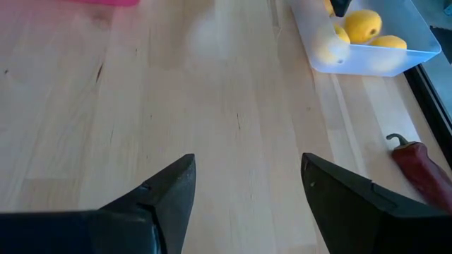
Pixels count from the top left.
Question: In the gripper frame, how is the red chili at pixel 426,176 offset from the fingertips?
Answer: Right 23.6 cm, then down 10.0 cm, then forward 14.5 cm

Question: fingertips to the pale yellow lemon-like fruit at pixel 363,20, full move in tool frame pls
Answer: Right 20.6 cm, then up 8.5 cm, then forward 29.9 cm

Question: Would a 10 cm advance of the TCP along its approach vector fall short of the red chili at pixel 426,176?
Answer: Yes

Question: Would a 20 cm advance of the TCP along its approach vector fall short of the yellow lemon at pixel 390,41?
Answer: Yes

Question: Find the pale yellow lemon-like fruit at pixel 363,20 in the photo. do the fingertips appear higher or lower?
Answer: Lower

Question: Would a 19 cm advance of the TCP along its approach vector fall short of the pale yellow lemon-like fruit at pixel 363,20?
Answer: Yes

